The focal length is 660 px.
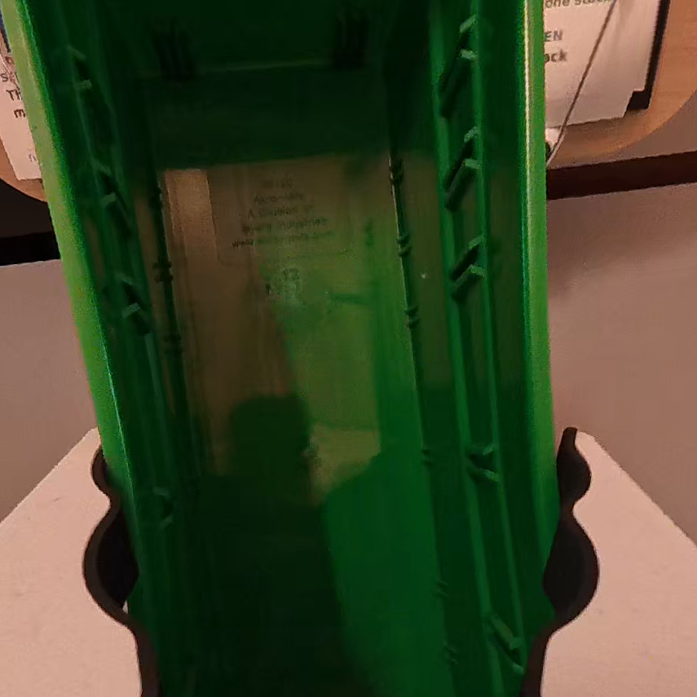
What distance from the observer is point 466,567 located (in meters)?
0.166

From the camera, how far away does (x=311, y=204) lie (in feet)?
0.713

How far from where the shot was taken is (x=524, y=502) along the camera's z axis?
0.130 meters

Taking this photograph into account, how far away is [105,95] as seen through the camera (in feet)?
0.563

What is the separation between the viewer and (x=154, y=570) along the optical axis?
0.398ft

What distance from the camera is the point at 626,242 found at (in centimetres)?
40.8

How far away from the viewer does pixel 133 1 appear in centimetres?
19.5
